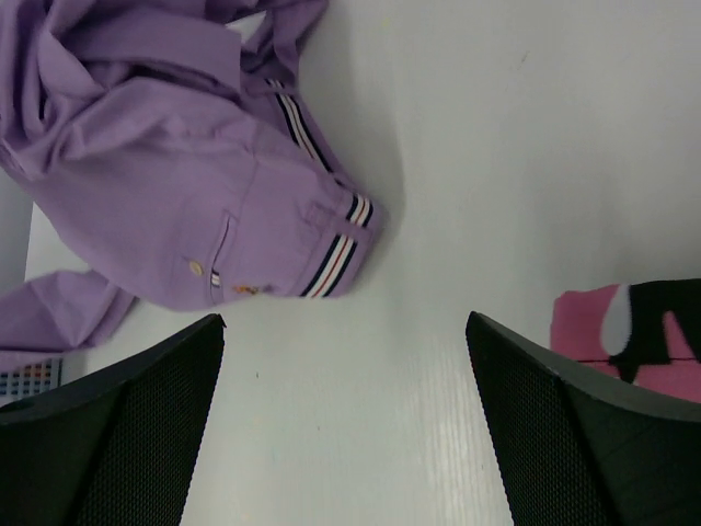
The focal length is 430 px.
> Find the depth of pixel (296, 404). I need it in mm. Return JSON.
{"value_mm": 370}
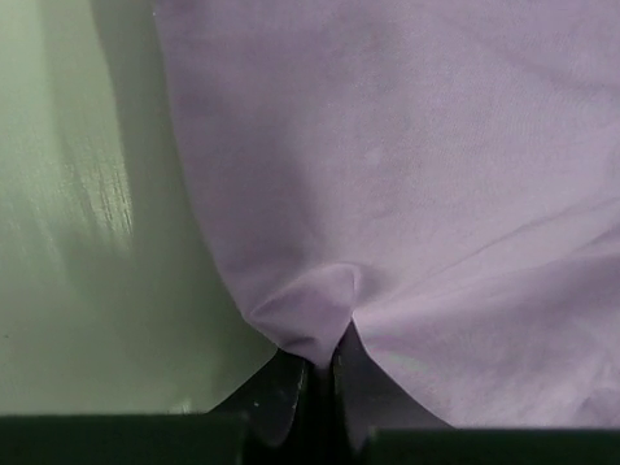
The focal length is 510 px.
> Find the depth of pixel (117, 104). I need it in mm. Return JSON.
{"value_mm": 110}
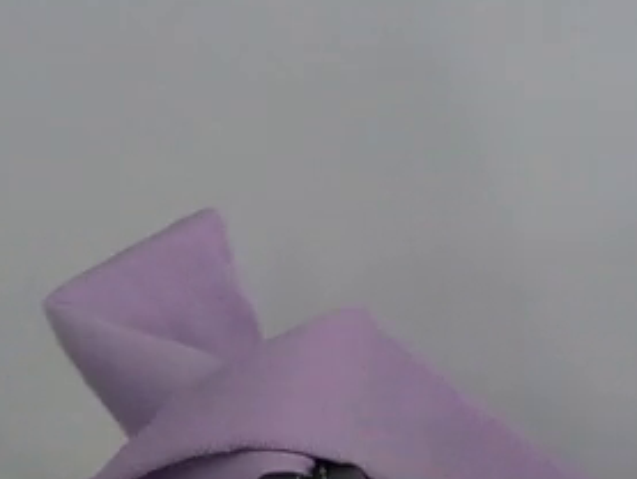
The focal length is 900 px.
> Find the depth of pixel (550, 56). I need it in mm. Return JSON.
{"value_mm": 463}
